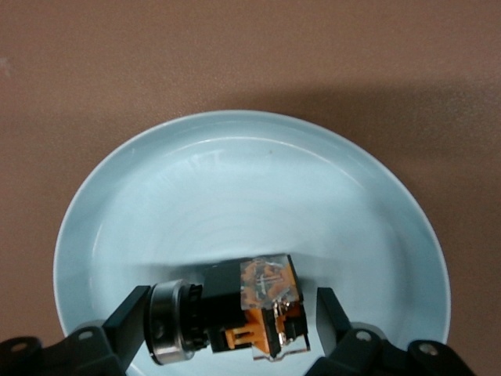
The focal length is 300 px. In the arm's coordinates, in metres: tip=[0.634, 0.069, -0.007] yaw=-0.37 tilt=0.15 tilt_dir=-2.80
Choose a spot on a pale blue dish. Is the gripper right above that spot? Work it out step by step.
Pale blue dish: pixel (235, 180)
Where the gripper would land: (233, 306)
Gap right in the image ≈ 0.004 m
Gap up in the image ≈ 0.070 m
Image right, in the arm's axes = (cos(yaw), sin(yaw)) = (cos(-0.37), sin(-0.37)) = (0.932, -0.362)
Image up, in the arm's axes = (-sin(yaw), cos(yaw)) = (0.362, 0.932)
Move = gap right · image right + gap up · image up = 0.004 · (0.932, -0.362) + 0.070 · (0.362, 0.932) = (0.029, 0.064) m
Goal = tip + move = (0.634, 0.069) + (0.029, 0.064) = (0.663, 0.133) m
Distance to move = √(0.029² + 0.064²) = 0.070 m
Lined up (within 0.02 m)? 0.070 ≥ 0.02, so no
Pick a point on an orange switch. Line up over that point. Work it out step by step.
Orange switch: pixel (250, 309)
Where the gripper would land: (233, 306)
Gap right in the image ≈ 0.015 m
Gap up in the image ≈ 0.022 m
Image right, in the arm's axes = (cos(yaw), sin(yaw)) = (cos(-0.37), sin(-0.37)) = (0.932, -0.362)
Image up, in the arm's axes = (-sin(yaw), cos(yaw)) = (0.362, 0.932)
Move = gap right · image right + gap up · image up = 0.015 · (0.932, -0.362) + 0.022 · (0.362, 0.932) = (0.022, 0.015) m
Goal = tip + move = (0.634, 0.069) + (0.022, 0.015) = (0.656, 0.084) m
Distance to move = √(0.022² + 0.015²) = 0.027 m
Lined up before the move (within 0.02 m)? 0.027 ≥ 0.02, so no
